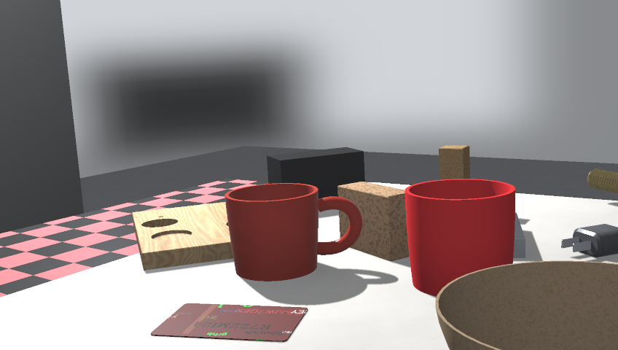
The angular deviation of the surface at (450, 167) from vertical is 0 degrees.
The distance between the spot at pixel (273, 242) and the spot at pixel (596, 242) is 9 inches.
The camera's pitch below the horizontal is 10 degrees.
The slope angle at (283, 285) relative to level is 0 degrees.
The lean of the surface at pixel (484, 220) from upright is 1 degree.
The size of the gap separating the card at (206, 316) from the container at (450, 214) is 3 inches.
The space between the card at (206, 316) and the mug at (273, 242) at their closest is 2 inches.
